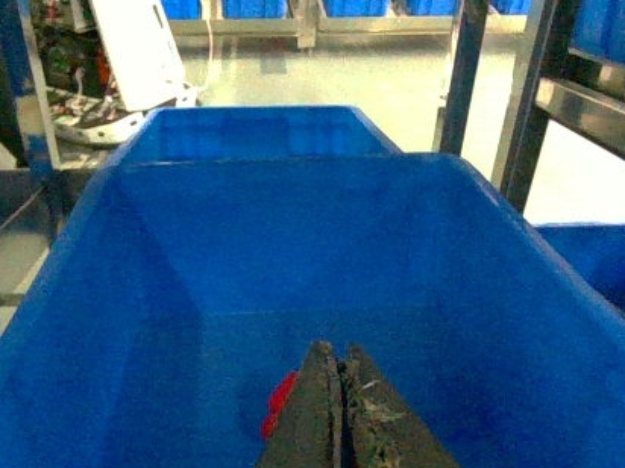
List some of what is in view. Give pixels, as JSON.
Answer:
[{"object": "block", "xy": [276, 397]}]

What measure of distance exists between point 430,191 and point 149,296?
282mm

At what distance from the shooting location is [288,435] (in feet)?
0.254

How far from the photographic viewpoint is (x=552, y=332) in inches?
15.11

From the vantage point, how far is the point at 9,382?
0.925 feet

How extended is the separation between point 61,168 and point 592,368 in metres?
0.840

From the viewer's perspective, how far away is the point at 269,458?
0.244 feet

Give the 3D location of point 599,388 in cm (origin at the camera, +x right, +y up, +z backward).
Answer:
(15.2, -8.3, -33.3)

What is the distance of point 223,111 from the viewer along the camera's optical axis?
3.251 ft

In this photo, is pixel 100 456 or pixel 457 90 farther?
pixel 457 90

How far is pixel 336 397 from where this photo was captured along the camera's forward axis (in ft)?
0.280

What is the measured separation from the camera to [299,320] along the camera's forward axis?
1.981 feet

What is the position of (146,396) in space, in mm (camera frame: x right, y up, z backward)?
(-140, -136, -502)

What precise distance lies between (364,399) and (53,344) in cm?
30.5

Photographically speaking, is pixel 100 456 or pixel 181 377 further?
pixel 181 377

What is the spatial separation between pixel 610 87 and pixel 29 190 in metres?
0.864

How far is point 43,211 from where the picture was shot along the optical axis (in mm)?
920

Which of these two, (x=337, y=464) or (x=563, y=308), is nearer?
(x=337, y=464)
